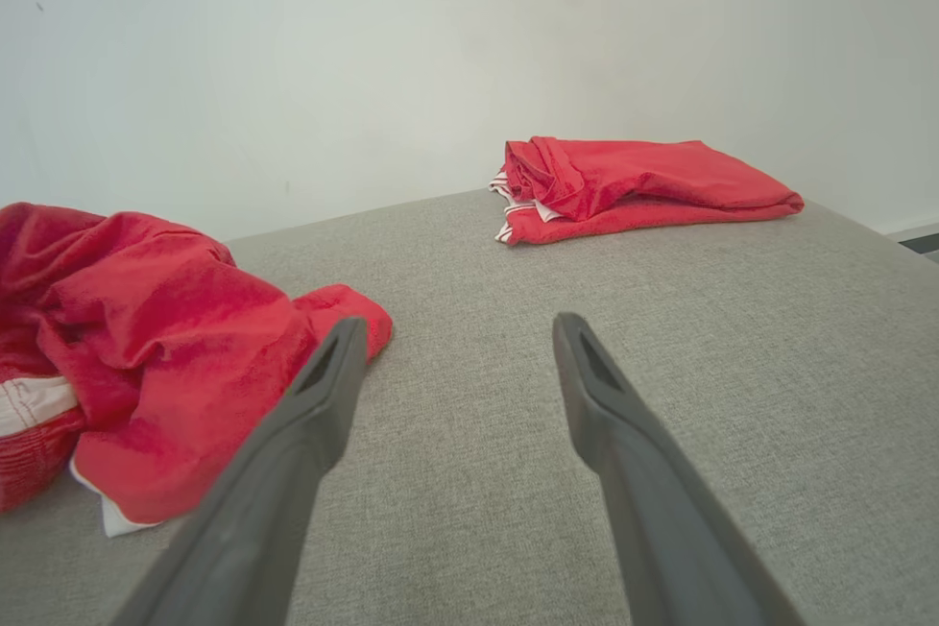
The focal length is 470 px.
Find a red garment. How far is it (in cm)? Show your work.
Location: (68, 326)
Endpoints: (118, 214), (130, 524)
Span in pixels = √((130 − 118)² + (524 − 214)²) = 310 px
True span ≈ 14.2 cm
Distance = focal length × true span / span in pixels = 470 × 14.2 / 310 = 21.5 cm
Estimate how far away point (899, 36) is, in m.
0.61
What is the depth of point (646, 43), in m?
0.58
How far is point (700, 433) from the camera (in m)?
0.20
